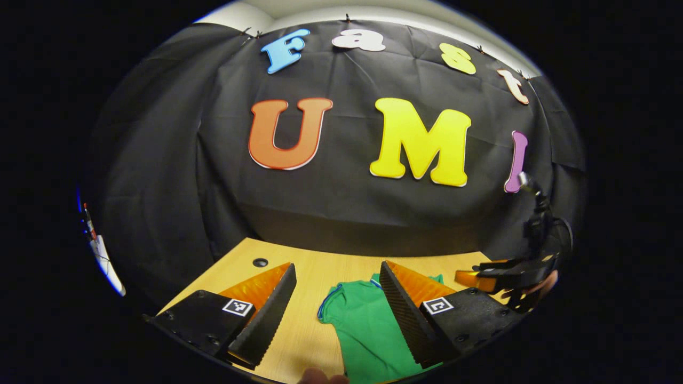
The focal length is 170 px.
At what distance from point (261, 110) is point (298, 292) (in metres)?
0.71

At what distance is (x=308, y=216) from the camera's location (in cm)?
56.0

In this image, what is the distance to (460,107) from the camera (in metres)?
0.44

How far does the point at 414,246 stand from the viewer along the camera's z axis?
574 millimetres

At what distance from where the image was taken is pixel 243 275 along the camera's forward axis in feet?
1.29

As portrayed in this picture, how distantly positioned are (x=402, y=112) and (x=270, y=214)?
2.004 feet

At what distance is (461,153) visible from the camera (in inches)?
18.69

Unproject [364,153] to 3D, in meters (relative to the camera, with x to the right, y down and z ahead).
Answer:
(0.074, -0.149, 0.519)

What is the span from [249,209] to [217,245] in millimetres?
347

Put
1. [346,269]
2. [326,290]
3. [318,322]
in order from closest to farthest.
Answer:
1. [318,322]
2. [326,290]
3. [346,269]

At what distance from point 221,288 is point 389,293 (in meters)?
0.46

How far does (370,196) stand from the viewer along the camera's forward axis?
53.5 centimetres

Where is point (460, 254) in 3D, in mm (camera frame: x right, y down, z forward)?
(539, 302, 586)

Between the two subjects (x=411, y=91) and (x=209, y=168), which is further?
(x=209, y=168)

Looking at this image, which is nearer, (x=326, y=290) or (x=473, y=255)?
(x=326, y=290)

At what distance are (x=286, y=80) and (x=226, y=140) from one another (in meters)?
0.36

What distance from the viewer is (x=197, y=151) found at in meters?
0.54

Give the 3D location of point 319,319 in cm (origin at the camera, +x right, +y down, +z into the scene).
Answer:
(-4.6, 31.1, 28.2)

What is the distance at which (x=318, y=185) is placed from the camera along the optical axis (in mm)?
545

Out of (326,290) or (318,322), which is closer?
(318,322)

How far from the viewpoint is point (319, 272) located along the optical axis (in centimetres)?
49.4

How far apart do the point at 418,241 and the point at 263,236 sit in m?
0.59

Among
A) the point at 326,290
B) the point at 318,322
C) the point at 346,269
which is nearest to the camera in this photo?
the point at 318,322
